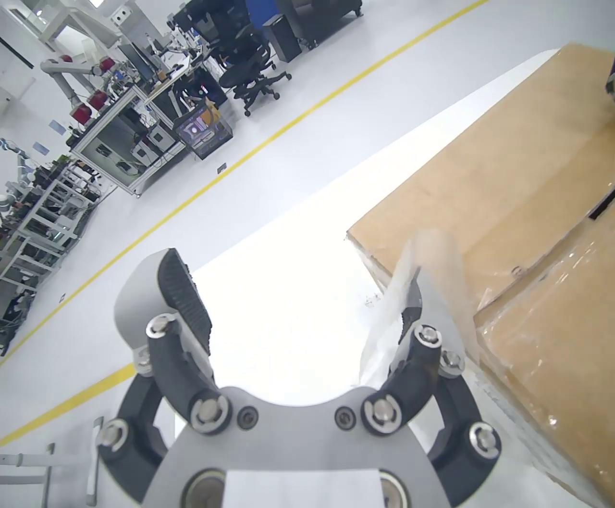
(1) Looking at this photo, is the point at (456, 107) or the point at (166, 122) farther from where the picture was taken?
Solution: The point at (166, 122)
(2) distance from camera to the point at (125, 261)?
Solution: 2.28 m
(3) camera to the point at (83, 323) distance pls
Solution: 2.07 m
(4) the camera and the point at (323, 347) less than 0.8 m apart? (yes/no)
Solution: Yes
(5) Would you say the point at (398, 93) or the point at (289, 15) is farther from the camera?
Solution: The point at (289, 15)
